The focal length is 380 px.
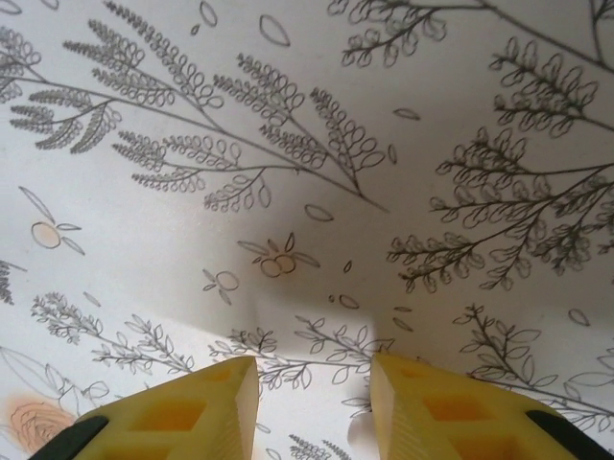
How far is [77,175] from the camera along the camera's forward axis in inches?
3.58

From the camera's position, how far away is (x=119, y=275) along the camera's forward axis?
0.10 meters

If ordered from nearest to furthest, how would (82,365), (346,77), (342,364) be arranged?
1. (346,77)
2. (342,364)
3. (82,365)

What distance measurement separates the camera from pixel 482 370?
9.1 cm

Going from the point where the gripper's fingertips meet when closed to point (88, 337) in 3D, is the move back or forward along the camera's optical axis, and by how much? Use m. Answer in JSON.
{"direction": "forward", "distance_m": 0.020}

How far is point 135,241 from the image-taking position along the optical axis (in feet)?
0.31

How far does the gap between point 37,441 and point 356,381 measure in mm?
131

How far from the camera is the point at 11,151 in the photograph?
0.301 ft

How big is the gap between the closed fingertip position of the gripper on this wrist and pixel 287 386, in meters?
0.02

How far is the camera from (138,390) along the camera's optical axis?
0.12 m

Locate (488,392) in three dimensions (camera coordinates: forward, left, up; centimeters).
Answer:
(7.0, -3.4, -3.1)

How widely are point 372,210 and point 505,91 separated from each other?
1.29 inches

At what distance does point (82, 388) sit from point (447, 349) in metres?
0.12

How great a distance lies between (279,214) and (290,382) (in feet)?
0.17

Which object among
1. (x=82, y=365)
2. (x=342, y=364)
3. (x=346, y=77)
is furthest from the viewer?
(x=82, y=365)

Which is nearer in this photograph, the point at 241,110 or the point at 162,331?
the point at 241,110

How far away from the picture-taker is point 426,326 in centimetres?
8.9

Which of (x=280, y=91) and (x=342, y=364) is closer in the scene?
(x=280, y=91)

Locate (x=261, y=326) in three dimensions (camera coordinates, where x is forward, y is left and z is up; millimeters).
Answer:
(99, 13, -25)

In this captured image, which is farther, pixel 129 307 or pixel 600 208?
pixel 129 307

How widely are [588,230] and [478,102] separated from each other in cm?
3.4

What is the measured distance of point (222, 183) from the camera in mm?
84

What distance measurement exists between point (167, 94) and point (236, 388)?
0.06 metres

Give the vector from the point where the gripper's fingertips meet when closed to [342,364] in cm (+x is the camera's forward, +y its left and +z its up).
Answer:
(0.5, -0.8, 0.0)

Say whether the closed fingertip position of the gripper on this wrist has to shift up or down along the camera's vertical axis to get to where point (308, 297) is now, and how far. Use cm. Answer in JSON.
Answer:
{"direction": "up", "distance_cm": 1.9}

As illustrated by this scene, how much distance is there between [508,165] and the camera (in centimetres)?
7.1

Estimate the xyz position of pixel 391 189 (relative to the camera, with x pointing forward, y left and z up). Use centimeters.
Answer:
(7.7, -1.7, 0.8)
